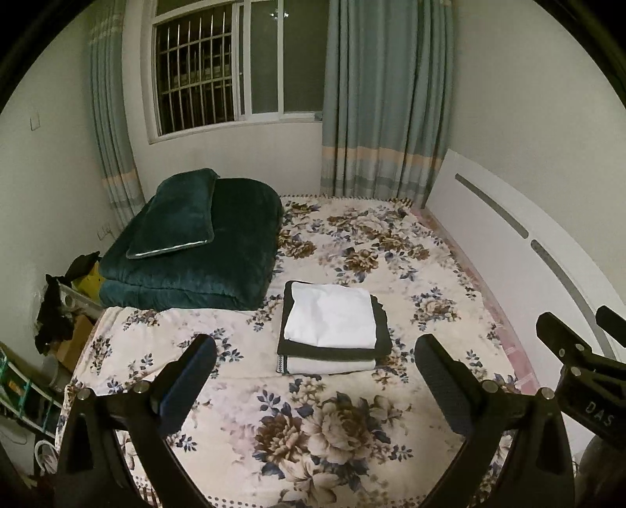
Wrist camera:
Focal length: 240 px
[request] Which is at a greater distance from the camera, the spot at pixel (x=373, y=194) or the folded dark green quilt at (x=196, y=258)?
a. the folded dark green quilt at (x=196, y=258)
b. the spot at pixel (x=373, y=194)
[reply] b
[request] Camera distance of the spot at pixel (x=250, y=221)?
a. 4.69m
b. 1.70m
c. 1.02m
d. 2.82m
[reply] c
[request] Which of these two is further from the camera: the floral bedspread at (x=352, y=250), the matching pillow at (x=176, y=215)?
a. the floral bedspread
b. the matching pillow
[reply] a
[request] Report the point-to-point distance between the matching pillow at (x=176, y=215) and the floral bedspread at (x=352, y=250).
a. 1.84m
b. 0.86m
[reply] b
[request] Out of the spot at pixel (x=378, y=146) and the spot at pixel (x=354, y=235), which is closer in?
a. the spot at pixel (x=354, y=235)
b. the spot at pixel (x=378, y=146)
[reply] a
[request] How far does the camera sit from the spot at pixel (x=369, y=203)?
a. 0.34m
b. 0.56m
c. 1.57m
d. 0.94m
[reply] c
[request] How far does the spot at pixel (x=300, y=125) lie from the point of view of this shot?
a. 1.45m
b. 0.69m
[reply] a
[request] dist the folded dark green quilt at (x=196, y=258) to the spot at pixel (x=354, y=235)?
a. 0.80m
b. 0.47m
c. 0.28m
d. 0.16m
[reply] a
